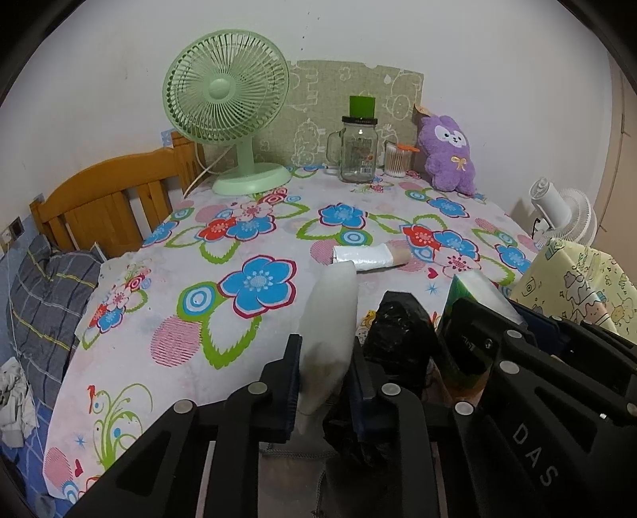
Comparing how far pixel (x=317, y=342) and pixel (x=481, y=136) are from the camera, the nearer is pixel (x=317, y=342).
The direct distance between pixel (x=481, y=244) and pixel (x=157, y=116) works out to 79.3 cm.
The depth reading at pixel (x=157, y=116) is 43.6 cm.
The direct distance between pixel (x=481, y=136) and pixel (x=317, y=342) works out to 77.5 cm.
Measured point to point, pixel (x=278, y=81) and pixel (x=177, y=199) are 47.4 cm apart.
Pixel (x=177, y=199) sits 60.1 cm from the camera.
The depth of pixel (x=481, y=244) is 31.9 cm.
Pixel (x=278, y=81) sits 29.6 cm from the camera.
